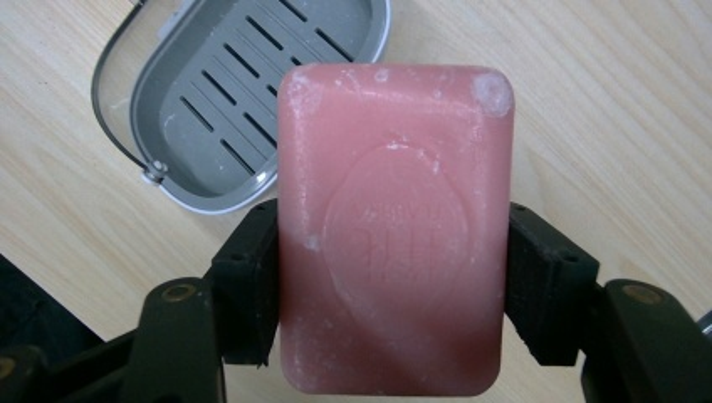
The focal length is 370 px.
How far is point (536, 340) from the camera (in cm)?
7.2
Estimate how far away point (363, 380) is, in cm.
8.0
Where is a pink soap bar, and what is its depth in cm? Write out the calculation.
Pixel: (397, 130)
Edge pixels: (280, 228), (507, 232)
Size in pixels = √((507 - 280)² + (232 - 228)²) = 227 px
Actual size ≈ 4.8 cm
Depth = focal length × actual size / size in pixels = 370 × 4.8 / 227 = 7.8 cm
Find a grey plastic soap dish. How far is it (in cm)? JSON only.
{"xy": [198, 56], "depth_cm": 17.2}
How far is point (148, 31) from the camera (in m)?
0.194
